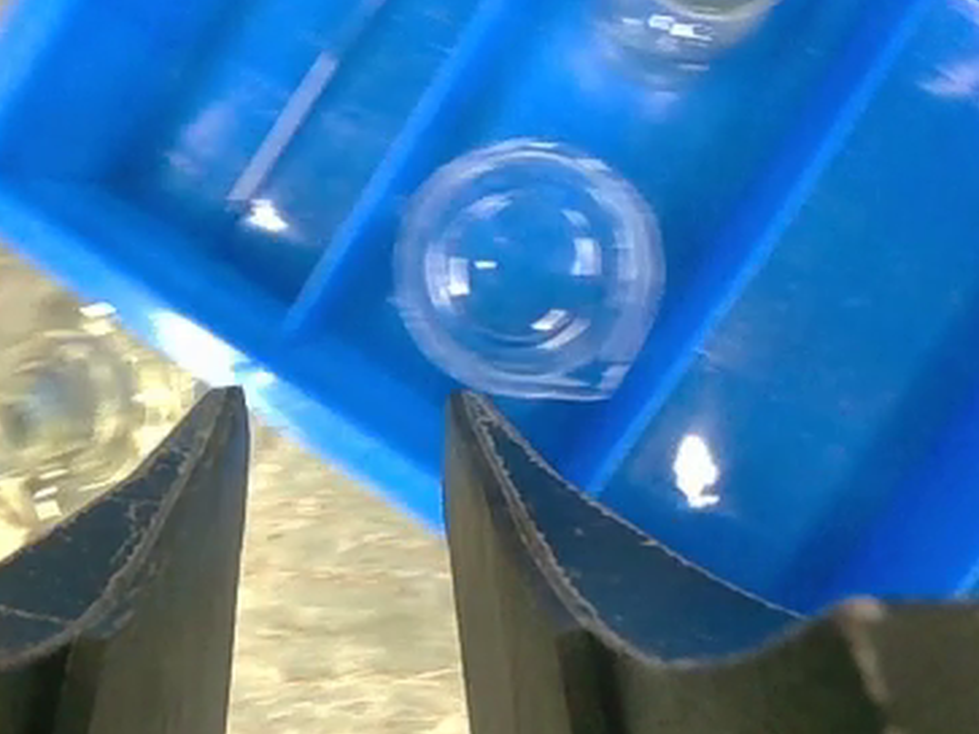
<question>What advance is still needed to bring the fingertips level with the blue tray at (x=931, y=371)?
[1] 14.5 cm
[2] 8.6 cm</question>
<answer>[2]</answer>
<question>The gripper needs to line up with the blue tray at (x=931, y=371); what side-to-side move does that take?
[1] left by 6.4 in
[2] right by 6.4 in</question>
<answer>[2]</answer>
